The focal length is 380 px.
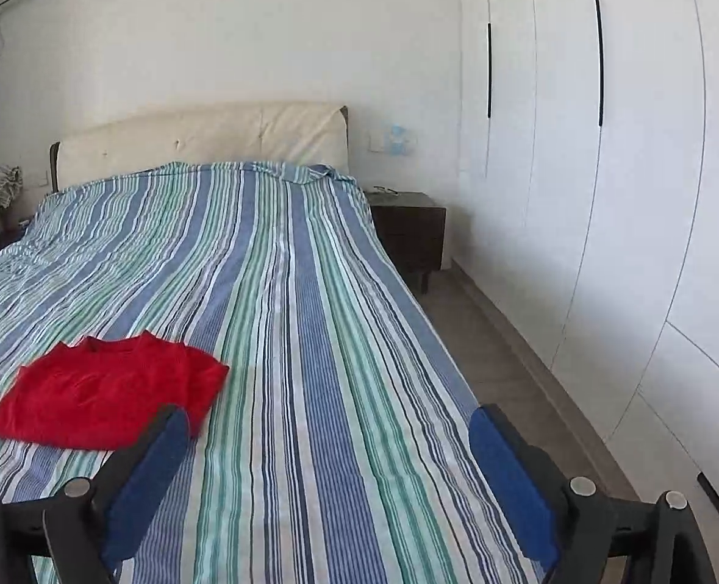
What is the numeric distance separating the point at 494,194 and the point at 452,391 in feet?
4.550

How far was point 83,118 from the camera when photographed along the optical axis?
5.322 ft

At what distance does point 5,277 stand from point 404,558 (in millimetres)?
1534

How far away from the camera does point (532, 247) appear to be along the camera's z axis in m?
1.398

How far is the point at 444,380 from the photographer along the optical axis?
1.844ft

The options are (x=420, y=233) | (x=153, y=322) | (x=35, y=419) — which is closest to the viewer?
(x=35, y=419)

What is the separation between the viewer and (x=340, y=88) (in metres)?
1.812

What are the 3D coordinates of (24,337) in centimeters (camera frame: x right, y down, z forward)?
(-75.5, 9.3, 60.8)

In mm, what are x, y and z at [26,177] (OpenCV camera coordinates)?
(-2139, -801, 1679)

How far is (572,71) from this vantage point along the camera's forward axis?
0.966m

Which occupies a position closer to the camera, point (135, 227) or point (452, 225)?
point (135, 227)

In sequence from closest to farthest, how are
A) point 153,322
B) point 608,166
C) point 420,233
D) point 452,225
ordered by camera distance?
1. point 153,322
2. point 608,166
3. point 420,233
4. point 452,225

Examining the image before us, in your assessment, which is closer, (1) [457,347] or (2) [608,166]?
(2) [608,166]

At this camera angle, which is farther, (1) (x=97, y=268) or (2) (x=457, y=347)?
(2) (x=457, y=347)

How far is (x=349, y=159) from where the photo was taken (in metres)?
1.975

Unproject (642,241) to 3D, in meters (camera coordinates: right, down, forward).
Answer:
(0.773, -0.148, 0.817)

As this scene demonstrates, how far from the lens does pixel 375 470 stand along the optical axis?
41.1 cm

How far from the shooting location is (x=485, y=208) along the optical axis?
70.49 inches

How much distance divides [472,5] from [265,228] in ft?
5.291

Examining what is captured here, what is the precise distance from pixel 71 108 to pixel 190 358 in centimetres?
212.9

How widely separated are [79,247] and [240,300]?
93.7 centimetres

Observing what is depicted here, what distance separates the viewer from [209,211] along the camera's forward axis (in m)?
1.413

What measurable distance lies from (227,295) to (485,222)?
1406 millimetres
